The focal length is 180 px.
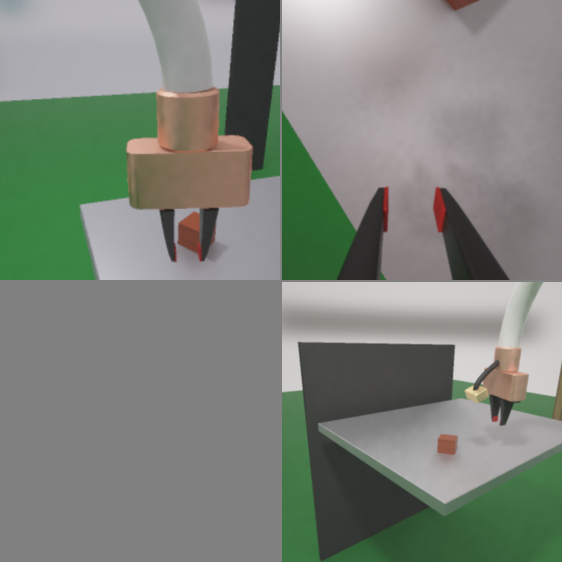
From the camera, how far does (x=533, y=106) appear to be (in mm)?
175

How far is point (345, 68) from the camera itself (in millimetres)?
129

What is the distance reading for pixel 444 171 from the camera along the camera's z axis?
19.9 cm

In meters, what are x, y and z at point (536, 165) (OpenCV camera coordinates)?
(0.120, 0.025, 0.214)

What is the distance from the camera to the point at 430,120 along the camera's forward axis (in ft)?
0.54

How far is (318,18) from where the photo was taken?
109 millimetres

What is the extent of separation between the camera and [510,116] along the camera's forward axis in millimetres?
177

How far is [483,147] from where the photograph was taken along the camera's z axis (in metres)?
0.19

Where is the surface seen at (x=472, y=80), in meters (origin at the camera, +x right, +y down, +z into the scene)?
(0.041, -0.051, 0.152)

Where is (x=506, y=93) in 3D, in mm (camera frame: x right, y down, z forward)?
(73, -42, 164)

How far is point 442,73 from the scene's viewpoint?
5.70 inches

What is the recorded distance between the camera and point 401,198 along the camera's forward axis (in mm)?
210
